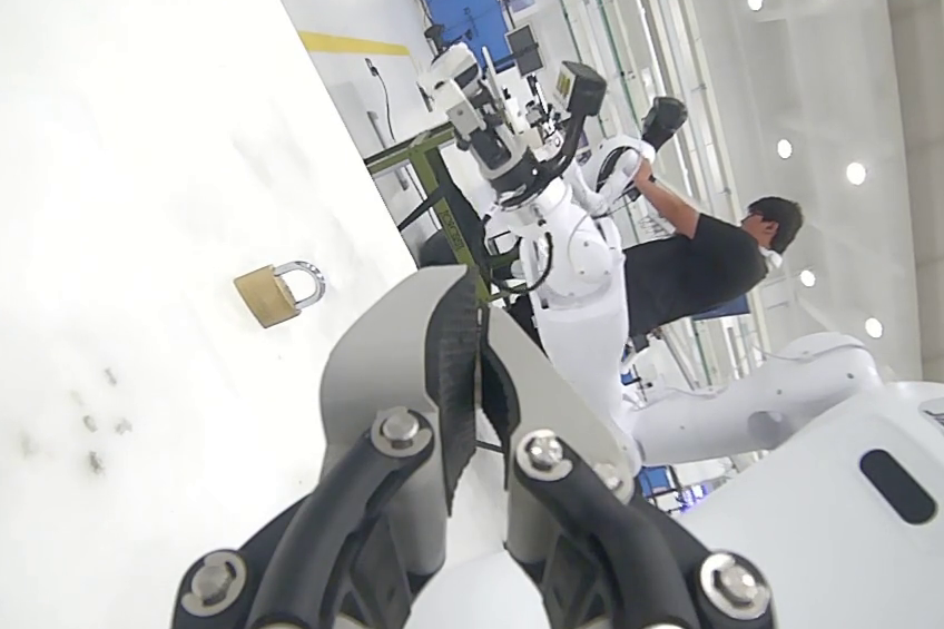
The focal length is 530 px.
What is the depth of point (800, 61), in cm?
451.2
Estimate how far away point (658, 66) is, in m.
5.405
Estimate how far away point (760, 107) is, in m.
5.128
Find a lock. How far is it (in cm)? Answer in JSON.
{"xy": [265, 290], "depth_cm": 40.4}
